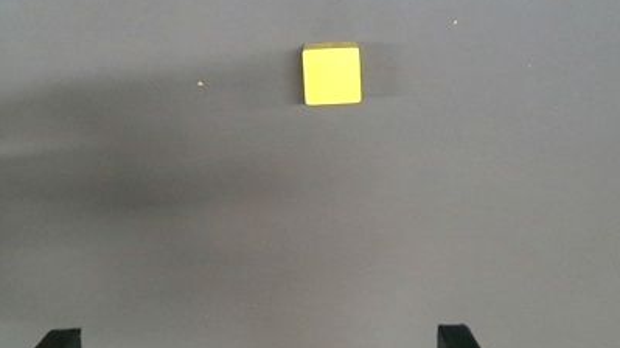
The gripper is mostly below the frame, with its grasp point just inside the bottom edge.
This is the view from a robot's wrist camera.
Question: how should u move the fingers to reach the small bright yellow block @ [333, 70] (side, height, depth)
Give it in meters. No need to be exact. Format: JSON Positive means right and up and forward.
Answer: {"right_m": 0.04, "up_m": 0.06, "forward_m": 0.37}

